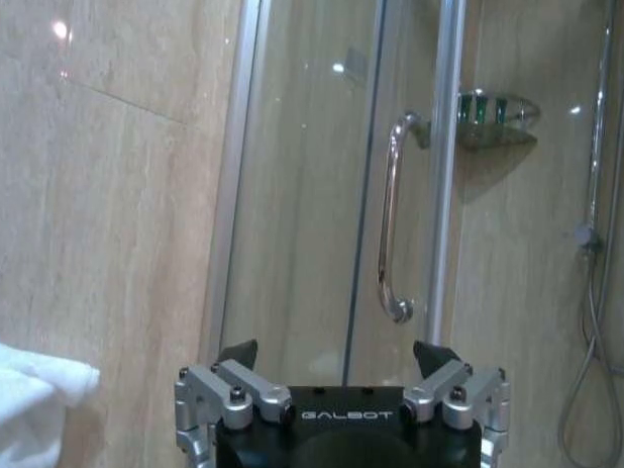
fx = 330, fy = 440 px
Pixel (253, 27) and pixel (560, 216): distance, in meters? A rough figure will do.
I'd say 0.89 m.

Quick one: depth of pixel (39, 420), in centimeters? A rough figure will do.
It's 50 cm away.

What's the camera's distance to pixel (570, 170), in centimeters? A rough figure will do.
Somewhere near 89 cm.

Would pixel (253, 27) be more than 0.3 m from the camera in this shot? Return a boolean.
True

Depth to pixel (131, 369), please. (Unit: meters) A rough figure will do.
Around 0.58 m.

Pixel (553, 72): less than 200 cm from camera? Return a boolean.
True

